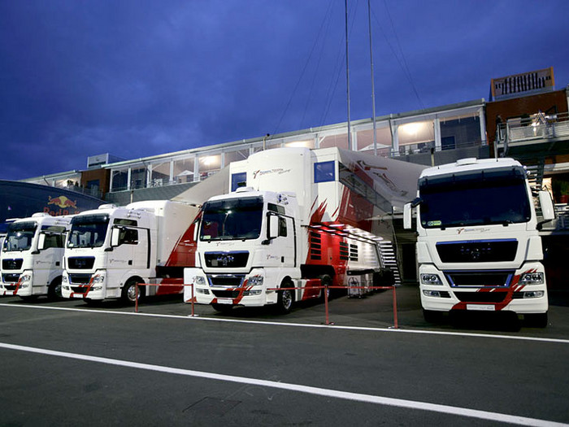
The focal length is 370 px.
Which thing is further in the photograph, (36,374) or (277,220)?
(277,220)

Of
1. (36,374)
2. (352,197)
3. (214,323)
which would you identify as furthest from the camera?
(352,197)

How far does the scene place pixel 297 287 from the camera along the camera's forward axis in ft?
35.5

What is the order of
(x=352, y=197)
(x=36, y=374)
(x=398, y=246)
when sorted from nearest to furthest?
(x=36, y=374) < (x=352, y=197) < (x=398, y=246)

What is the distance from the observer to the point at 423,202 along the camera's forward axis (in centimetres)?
826

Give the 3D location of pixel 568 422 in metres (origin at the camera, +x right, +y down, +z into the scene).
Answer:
(2.46, 1.81, 3.32)

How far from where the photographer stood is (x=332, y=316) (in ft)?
33.0

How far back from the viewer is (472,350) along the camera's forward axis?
6011 mm

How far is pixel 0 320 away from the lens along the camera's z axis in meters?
9.47

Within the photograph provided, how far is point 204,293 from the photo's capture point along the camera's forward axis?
32.1 ft

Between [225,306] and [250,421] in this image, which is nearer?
[250,421]

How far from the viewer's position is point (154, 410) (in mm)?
3572

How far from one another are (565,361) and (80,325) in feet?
30.6

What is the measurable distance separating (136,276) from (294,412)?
10.9 meters

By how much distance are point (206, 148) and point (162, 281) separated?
76.6 ft

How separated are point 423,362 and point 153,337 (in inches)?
194

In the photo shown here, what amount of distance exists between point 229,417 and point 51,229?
14127 millimetres

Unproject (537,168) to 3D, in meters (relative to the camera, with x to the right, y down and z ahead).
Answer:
(11.73, -2.07, 17.69)

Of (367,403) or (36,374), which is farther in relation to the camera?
(36,374)

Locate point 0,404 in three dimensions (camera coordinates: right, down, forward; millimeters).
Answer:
(-2871, 1929, 3710)

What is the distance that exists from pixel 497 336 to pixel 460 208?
254cm

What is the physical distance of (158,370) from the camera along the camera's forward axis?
4.95m

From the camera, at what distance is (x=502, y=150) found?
19.6 meters
